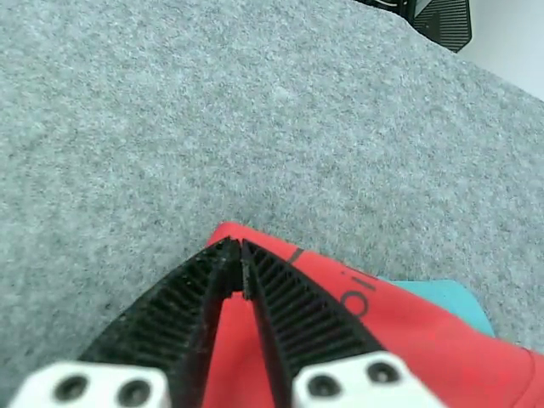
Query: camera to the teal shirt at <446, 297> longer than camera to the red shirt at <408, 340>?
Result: Yes.
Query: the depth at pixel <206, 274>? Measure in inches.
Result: Approximately 4.6in.
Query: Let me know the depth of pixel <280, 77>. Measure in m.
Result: Approximately 0.245m.
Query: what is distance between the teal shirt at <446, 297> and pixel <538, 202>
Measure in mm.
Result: Approximately 139mm.
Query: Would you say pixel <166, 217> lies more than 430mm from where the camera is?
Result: No.
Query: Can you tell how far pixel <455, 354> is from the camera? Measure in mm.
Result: Approximately 157mm.
